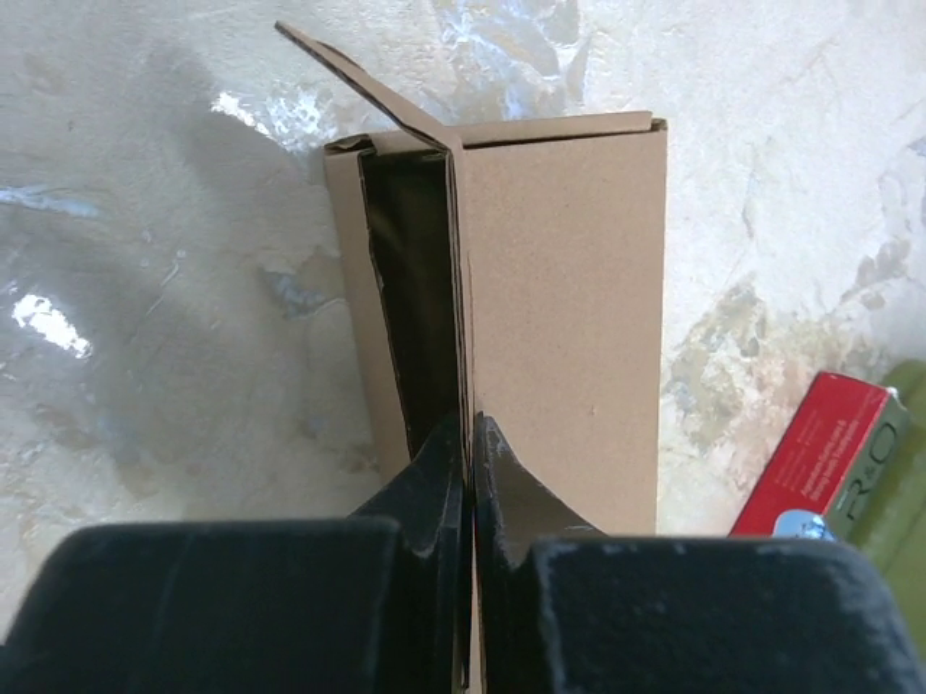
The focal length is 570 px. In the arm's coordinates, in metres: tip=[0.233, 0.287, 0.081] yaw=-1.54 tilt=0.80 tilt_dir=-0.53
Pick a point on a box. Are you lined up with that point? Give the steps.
Box: pixel (502, 242)
Where the gripper would land, going straight down: (417, 390)
Offset right in the image ~ 0.009 m
Offset up in the image ~ 0.047 m
Image right, in the arm's axes = (cos(yaw), sin(yaw)) = (cos(-1.54), sin(-1.54)) = (0.031, -1.000)
Image up, in the arm's axes = (-sin(yaw), cos(yaw)) = (1.000, 0.031)
Move = offset right * image right + offset up * image up = 0.009 * (0.031, -1.000) + 0.047 * (1.000, 0.031) = (0.047, -0.008) m
New position = tip + move = (0.233, 0.287) + (0.047, -0.008) = (0.280, 0.279) m
Distance to move = sqrt(0.047**2 + (-0.008)**2) = 0.048 m
Lined up (within 0.02 m)? 0.048 >= 0.02, so no
